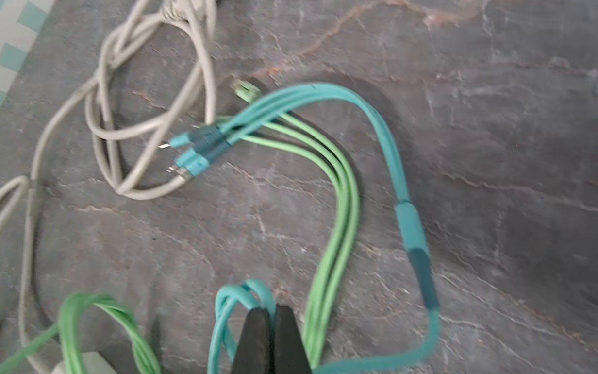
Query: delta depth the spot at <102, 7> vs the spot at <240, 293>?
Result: That's about 7.0 inches.
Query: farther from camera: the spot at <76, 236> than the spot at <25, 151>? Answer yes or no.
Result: No.
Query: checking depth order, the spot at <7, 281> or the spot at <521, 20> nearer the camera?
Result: The nearer one is the spot at <521, 20>.
